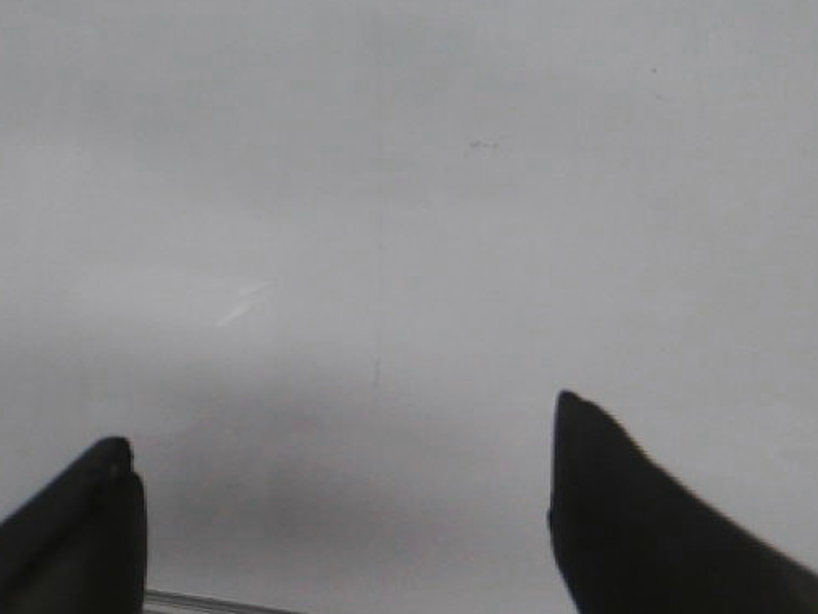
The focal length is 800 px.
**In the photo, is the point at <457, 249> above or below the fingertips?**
Above.

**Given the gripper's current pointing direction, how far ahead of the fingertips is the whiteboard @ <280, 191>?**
About 16.6 centimeters.

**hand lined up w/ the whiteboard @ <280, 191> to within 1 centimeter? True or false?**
False.

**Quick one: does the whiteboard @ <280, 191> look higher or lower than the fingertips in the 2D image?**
Higher.

